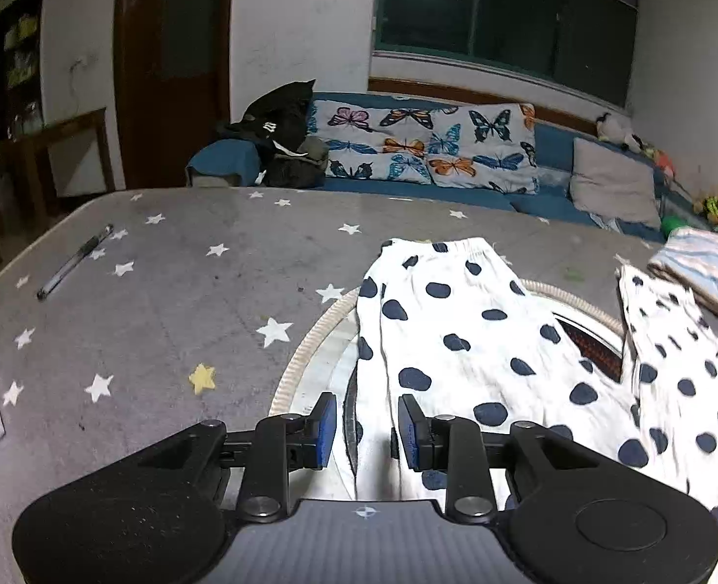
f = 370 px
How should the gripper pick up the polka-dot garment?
Pinch a fold and lift gently.
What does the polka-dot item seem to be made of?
Soft, thin fabric.
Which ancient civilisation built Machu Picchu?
The Inca.
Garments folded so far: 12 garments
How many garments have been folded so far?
So far, 12 garments have been folded.
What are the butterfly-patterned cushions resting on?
The butterfly-patterned cushions are resting on the blue sofa.
Depth check: is the point at (100, 193) in front of the star-print worktop at (169, 283) from the camera's point of view? (Y/N)
N
